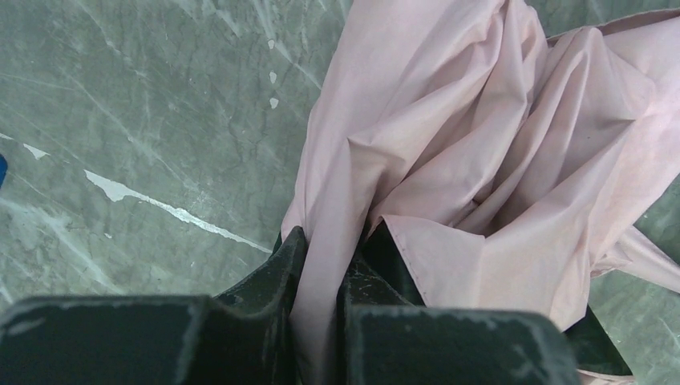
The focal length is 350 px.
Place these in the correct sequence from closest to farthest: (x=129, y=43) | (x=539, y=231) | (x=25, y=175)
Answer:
(x=539, y=231), (x=129, y=43), (x=25, y=175)

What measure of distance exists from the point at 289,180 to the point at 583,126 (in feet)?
0.388

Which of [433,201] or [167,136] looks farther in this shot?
[167,136]

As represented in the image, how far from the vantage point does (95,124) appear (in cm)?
15.8

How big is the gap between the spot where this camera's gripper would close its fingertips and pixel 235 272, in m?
0.062

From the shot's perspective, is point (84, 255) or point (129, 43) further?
point (84, 255)

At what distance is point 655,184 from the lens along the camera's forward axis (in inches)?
4.92

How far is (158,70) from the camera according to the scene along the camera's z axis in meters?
0.150

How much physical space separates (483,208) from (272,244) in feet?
0.333

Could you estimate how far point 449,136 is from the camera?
0.123 metres

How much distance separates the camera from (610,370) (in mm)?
147

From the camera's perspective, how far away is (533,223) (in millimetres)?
102

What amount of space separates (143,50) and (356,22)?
0.313 ft

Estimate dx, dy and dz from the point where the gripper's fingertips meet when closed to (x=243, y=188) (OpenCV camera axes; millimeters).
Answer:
(-40, -20, 17)

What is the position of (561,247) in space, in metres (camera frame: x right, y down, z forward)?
(0.070, 0.017, 0.107)

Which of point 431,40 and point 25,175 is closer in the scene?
point 431,40

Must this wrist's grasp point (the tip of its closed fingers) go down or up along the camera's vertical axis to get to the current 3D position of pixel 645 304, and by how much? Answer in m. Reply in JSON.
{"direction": "down", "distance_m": 0.041}

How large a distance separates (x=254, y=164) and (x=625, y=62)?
149 mm

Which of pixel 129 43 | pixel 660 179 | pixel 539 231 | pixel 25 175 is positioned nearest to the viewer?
pixel 539 231

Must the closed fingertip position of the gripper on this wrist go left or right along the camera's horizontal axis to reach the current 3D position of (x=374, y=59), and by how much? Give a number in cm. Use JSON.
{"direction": "right", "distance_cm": 1.8}

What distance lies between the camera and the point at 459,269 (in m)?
0.096

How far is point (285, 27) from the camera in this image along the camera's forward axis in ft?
0.472

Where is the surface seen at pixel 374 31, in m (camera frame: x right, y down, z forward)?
(0.012, -0.054, 0.114)

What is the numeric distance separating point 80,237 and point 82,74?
0.082 metres

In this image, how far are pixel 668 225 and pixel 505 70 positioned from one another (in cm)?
12.9

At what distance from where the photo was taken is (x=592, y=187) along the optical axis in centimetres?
10.7

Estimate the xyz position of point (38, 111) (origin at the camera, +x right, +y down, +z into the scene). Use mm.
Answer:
(-138, -38, 157)
